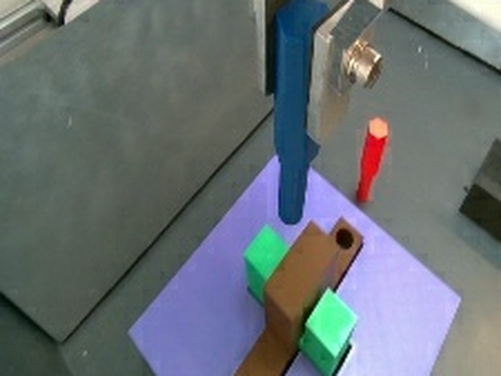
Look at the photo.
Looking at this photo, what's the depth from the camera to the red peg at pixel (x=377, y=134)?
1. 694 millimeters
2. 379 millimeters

2.

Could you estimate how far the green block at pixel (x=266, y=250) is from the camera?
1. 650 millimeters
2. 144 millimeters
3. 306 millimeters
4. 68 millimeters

3.

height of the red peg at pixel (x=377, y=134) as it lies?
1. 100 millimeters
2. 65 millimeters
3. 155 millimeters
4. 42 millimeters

1.

